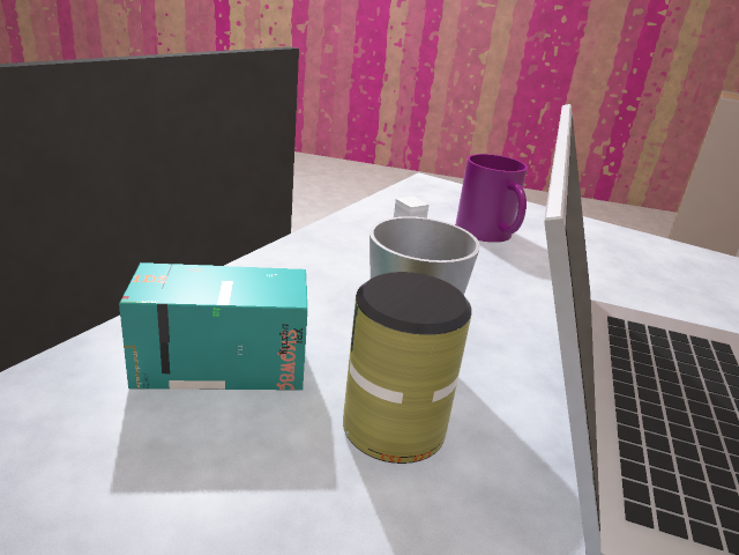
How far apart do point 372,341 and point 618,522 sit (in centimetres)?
18.2

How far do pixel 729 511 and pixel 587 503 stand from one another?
0.121 metres

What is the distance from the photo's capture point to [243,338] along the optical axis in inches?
16.37

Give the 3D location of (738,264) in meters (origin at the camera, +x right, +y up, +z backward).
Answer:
(0.488, 0.018, -0.767)

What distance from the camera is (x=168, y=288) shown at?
41.5 cm

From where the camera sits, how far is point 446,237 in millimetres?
477

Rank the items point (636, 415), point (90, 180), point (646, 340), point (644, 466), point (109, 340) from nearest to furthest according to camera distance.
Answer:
point (644, 466) < point (636, 415) < point (109, 340) < point (646, 340) < point (90, 180)

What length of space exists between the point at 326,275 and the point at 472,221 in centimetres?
22.8

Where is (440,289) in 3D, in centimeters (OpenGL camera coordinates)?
(4.6, -0.8, -37.7)

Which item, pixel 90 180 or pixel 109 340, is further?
pixel 90 180

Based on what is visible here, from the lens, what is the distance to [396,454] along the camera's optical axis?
0.378 m

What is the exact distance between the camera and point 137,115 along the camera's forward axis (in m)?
0.783

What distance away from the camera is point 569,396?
0.289 metres

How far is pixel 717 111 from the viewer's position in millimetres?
2020

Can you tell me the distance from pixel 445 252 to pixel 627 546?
0.801ft

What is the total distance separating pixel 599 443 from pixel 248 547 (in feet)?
0.810

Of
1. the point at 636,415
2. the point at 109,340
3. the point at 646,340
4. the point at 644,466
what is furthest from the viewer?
the point at 646,340

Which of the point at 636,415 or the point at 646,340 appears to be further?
the point at 646,340

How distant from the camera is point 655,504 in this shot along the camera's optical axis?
1.188ft

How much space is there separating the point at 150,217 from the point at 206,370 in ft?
1.654

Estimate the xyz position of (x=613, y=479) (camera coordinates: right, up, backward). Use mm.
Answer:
(159, -131, -378)

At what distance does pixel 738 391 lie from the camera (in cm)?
48.1

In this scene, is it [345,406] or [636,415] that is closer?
[345,406]
